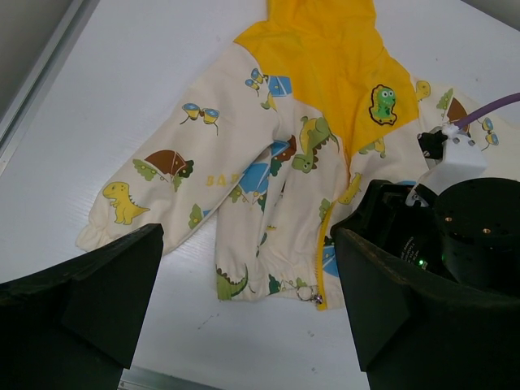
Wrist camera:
What's the approach-axis offset to the yellow zipper at pixel (x=320, y=270) from the fingertips?
[A] 1.9 inches
[B] 3.9 inches
Answer: [B]
How far is the jacket at pixel (x=244, y=122) from where the picture was taken?
[A] 57.5 inches
[B] 114.8 inches
[C] 28.8 inches
[D] 14.4 inches
Answer: [D]
If I wanted my jaws lined up with the jacket at pixel (x=244, y=122), how far would I slide sideways in inches?
Answer: left: 0.5 inches
how far sideways is the yellow zipper at pixel (x=320, y=270) from the tool tip
[A] left: 3.1 inches
[B] right: 3.1 inches
Answer: [B]
